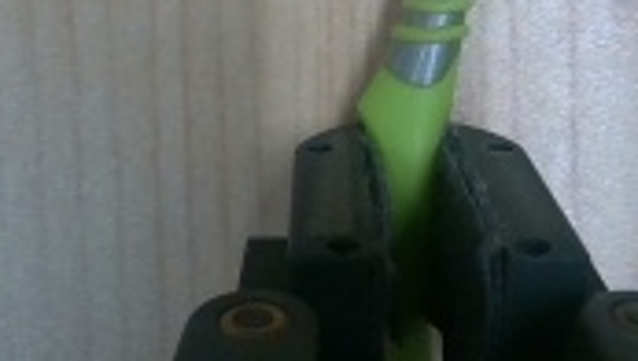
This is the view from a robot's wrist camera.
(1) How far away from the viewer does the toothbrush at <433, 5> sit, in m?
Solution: 0.097
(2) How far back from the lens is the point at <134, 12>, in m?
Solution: 0.103
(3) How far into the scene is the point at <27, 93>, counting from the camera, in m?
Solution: 0.105
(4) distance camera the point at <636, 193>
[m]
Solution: 0.107
